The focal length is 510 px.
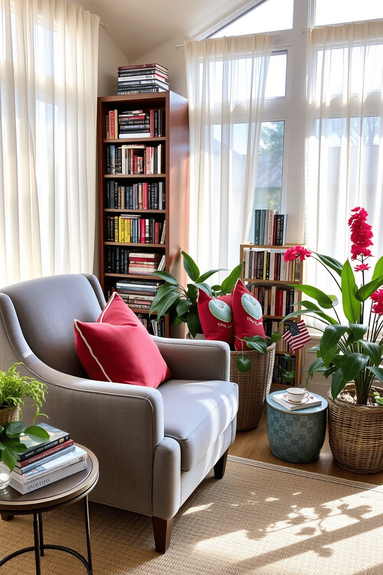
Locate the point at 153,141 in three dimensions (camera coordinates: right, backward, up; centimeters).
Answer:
(-25, -341, 98)

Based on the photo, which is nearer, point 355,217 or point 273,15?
point 355,217

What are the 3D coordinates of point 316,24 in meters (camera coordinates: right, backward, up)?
(0.80, -3.27, 1.70)

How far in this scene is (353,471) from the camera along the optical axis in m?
2.50

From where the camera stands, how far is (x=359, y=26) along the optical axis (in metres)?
3.05

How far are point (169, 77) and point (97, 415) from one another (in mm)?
2678

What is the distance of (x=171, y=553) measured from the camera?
184 centimetres

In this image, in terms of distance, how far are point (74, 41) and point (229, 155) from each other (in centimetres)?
119

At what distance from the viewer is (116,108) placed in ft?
11.9

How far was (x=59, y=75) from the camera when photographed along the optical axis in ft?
9.88

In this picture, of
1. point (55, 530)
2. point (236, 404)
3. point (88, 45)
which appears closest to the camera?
point (55, 530)

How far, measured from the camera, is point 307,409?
251 cm

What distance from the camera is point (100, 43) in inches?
136

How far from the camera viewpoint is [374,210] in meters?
3.16

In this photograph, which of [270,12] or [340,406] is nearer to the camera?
[340,406]

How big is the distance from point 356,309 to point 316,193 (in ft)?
3.66

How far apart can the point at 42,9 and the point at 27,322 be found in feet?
6.18

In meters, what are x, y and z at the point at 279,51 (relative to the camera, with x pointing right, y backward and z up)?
(0.59, -3.36, 1.56)

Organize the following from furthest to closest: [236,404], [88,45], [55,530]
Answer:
[88,45], [236,404], [55,530]

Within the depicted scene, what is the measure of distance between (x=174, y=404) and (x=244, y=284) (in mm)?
1469

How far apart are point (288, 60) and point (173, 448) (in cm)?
269

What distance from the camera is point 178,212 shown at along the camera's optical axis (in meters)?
3.48

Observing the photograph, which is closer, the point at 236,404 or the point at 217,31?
the point at 236,404
